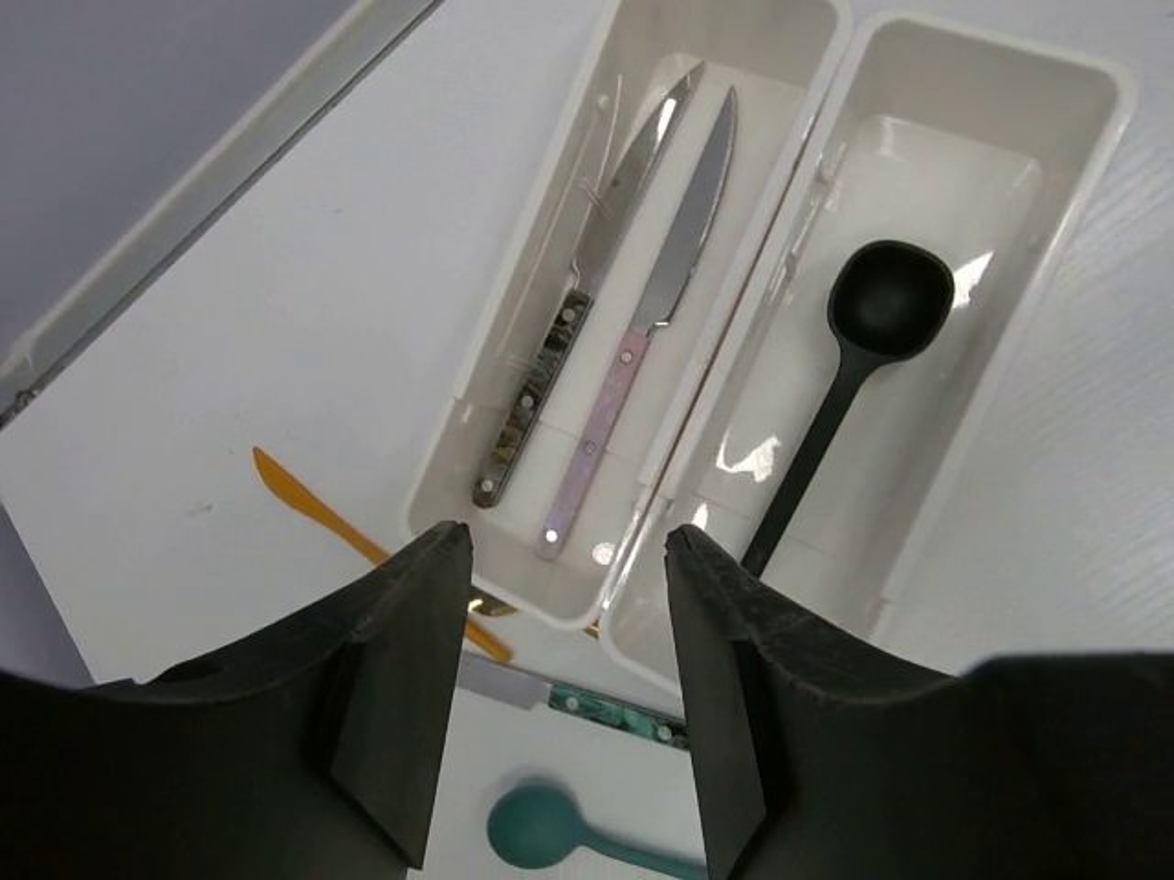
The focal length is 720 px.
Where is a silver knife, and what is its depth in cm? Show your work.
Position in the image: (683, 248)
Endpoints: (549, 558), (735, 125)
Apparent span = √((735 - 549)² + (558 - 125)²) = 471 px
Real span ≈ 22.1 cm
Depth = focal length · real span / apparent span = 720 · 22.1 / 471 = 33.8 cm
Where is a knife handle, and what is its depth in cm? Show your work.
Position in the image: (496, 472)
Endpoints: (479, 506), (581, 293)
Apparent span = √((581 - 479)² + (506 - 293)²) = 236 px
Real span ≈ 11.5 cm
Depth = focal length · real span / apparent span = 720 · 11.5 / 236 = 35.1 cm
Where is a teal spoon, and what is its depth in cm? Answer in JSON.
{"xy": [536, 825], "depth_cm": 34.7}
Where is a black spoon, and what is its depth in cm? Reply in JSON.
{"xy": [890, 301], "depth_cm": 29.0}
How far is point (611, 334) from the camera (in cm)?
34.4
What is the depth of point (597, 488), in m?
0.345
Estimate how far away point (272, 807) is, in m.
0.062
